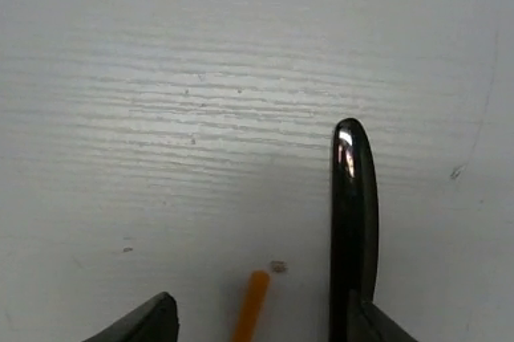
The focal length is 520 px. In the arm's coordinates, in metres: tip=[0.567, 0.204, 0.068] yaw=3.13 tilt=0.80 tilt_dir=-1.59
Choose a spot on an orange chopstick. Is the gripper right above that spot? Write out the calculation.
Orange chopstick: at (258, 286)
Where the gripper would land: (265, 282)
Error right in the image: about -0.002 m
Error up in the image: about -0.002 m
Image right, in the arm's axes = (cos(yaw), sin(yaw)) = (cos(3.13), sin(3.13)) = (-1.000, 0.012)
Image up, in the arm's axes = (-sin(yaw), cos(yaw)) = (-0.012, -1.000)
Move = error right * image right + error up * image up = -0.002 * (-1.000, 0.012) + (-0.002) * (-0.012, -1.000) = (0.002, 0.002) m
New position = tip + move = (0.567, 0.204) + (0.002, 0.002) = (0.569, 0.206) m
Length of the move = sqrt(0.002^2 + 0.002^2) = 0.003 m
Lined up (within 0.02 m)? 0.003 < 0.02, so yes
